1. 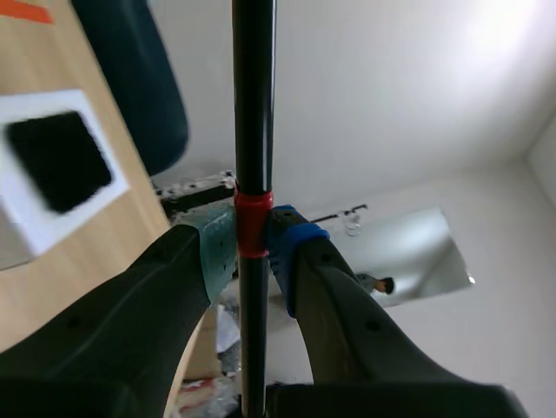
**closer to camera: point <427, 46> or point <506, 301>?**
point <427, 46>

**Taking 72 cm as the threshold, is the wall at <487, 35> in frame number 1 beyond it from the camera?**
yes

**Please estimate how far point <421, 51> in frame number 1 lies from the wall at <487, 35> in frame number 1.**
28 cm

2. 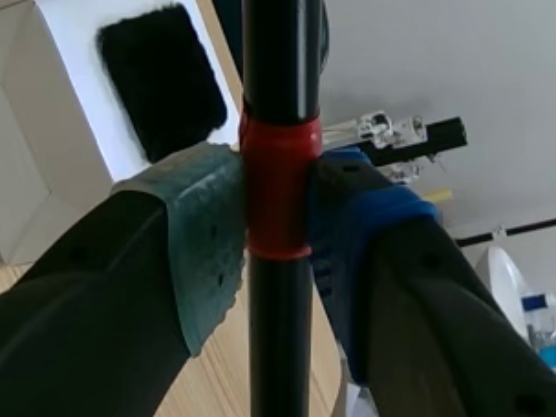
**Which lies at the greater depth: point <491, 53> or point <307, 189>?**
point <491, 53>

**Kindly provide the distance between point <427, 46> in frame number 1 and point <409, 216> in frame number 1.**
145 cm

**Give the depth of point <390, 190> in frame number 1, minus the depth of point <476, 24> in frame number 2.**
90 cm

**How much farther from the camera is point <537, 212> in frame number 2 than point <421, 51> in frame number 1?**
124 cm

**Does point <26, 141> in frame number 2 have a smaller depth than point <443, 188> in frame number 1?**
yes

